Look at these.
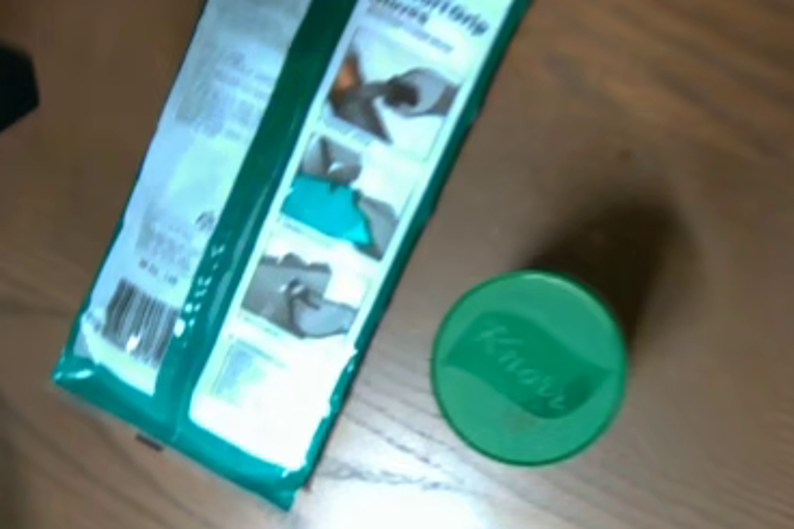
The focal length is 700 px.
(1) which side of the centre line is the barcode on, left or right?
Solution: Left.
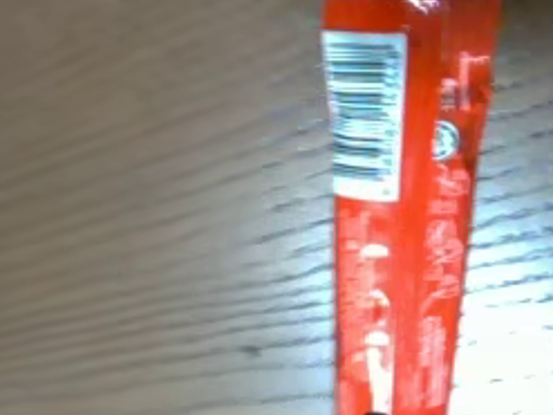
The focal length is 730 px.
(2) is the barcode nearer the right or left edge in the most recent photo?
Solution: Right.
